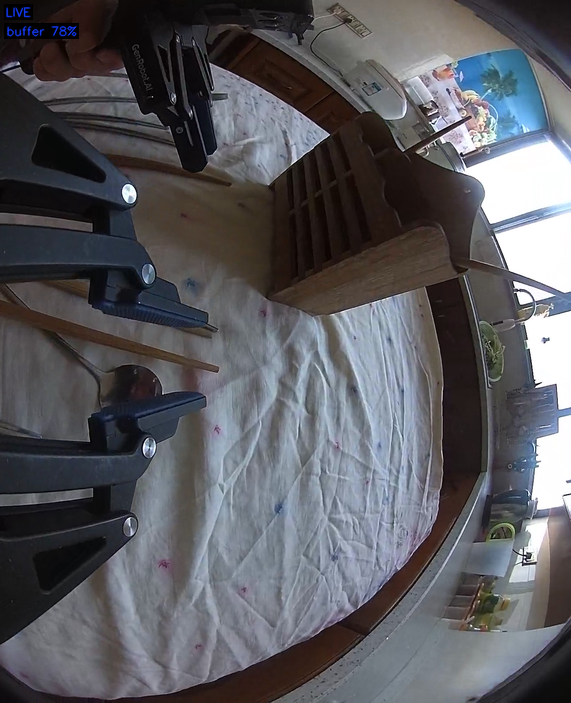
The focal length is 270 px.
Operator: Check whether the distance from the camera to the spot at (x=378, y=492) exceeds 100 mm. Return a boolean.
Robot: true
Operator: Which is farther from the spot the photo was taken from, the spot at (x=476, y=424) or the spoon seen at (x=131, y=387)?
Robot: That's the spot at (x=476, y=424).
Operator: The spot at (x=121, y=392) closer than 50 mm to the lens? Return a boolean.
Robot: false
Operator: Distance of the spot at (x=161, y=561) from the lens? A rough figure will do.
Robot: That's 115 mm.
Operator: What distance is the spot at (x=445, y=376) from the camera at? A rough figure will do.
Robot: It's roughly 965 mm from the lens.
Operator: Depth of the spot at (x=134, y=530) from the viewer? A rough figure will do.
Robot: 67 mm.
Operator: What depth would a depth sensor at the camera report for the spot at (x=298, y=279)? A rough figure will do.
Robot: The camera is 183 mm from the spot at (x=298, y=279).
